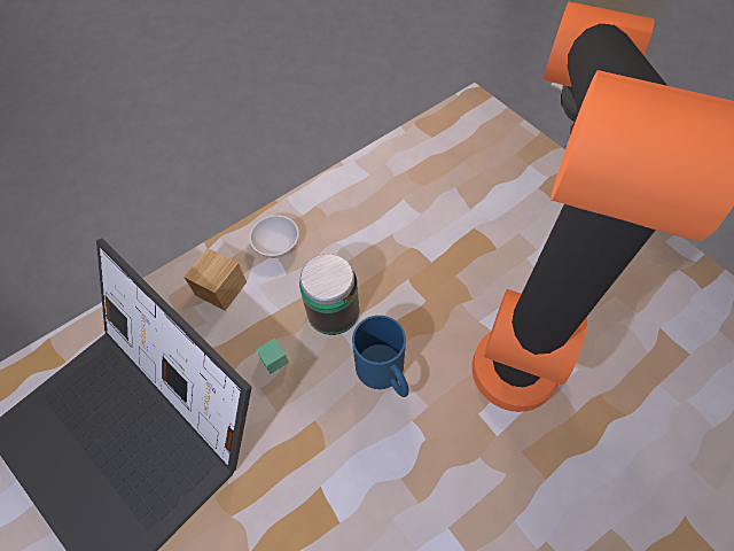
Operator: How far off is the mug at (380,347) from the jar at (329,294)?
Robot: 135 millimeters
Operator: Looking at this photo, what's the depth of point (25,370)?
Robot: 822 millimeters
Operator: If I'm looking through this camera, how far away is the cube at (272,356)?
Robot: 788 millimeters
